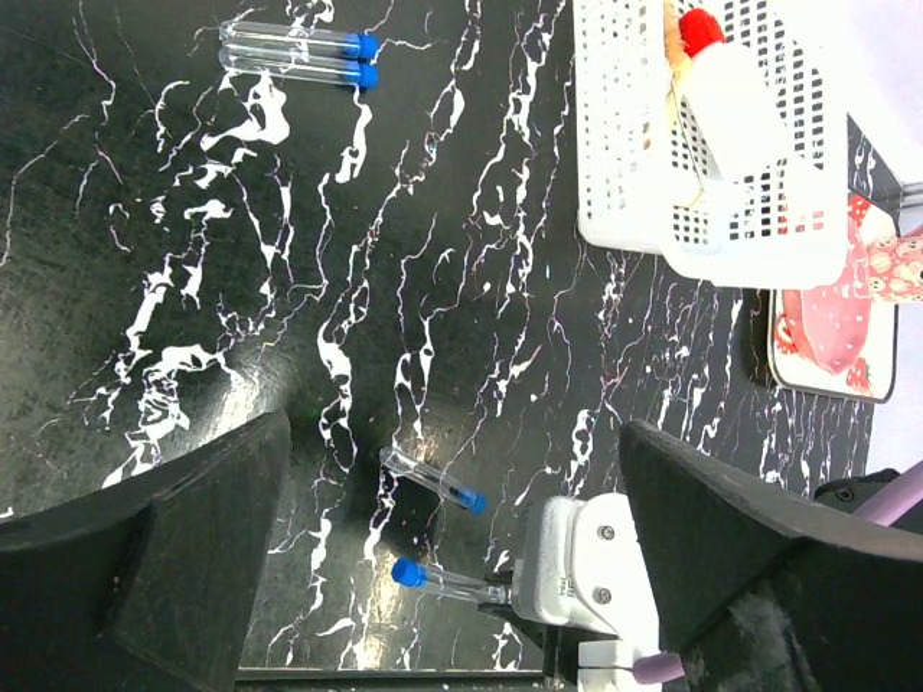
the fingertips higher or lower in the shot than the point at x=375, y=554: higher
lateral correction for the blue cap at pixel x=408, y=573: left
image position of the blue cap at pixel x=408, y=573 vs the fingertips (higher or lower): lower
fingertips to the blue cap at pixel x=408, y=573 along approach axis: 0.019 m
